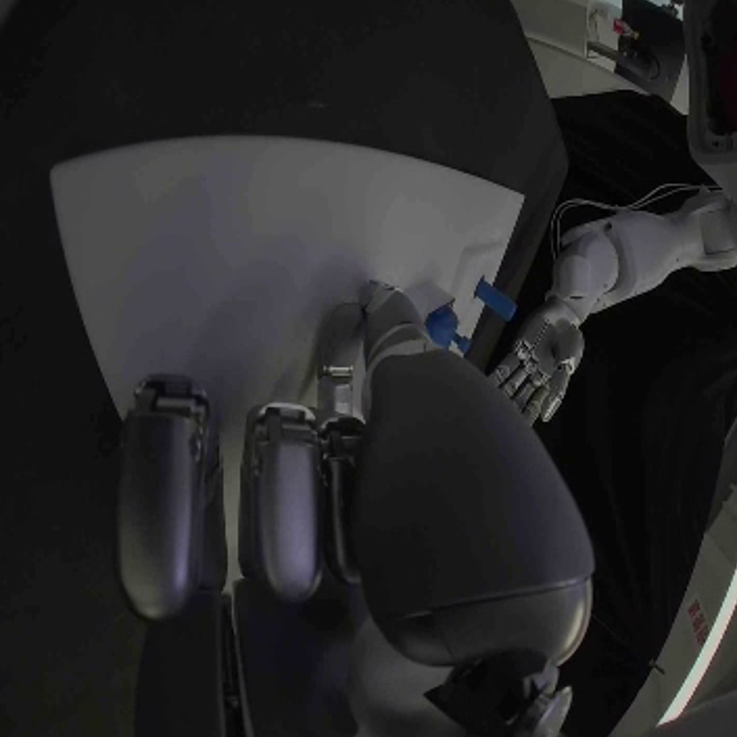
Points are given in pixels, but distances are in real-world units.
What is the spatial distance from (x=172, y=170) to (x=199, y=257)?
23 mm

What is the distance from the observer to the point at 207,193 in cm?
6.6

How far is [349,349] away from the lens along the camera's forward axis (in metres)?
0.136

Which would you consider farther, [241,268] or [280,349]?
[280,349]

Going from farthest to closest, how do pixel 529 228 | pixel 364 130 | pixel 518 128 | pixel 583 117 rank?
pixel 583 117
pixel 529 228
pixel 518 128
pixel 364 130

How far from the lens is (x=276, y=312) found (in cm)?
10.8

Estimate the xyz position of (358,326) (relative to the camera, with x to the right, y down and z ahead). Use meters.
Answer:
(-0.005, -0.017, 0.138)

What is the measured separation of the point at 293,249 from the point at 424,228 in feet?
0.317

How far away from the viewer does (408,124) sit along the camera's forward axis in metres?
0.112

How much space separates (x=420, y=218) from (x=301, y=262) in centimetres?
8.4

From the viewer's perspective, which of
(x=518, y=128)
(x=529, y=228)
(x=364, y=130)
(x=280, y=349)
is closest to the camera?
(x=364, y=130)

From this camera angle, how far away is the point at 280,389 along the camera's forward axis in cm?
13.1

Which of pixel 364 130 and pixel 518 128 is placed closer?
pixel 364 130

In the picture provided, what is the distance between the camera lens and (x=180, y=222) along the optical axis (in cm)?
6.4

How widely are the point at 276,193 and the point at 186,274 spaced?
3.5 cm

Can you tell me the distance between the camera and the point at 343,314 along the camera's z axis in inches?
5.35

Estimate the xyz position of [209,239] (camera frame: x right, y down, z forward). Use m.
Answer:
(-0.047, -0.031, 0.073)

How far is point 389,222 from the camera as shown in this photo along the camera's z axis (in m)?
0.136

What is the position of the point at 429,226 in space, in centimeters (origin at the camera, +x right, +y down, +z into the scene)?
(3.8, -7.3, 16.8)

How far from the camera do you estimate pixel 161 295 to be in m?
0.068

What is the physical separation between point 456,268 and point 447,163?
8.9 centimetres

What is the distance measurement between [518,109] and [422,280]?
0.553 ft

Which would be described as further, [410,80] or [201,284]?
[410,80]
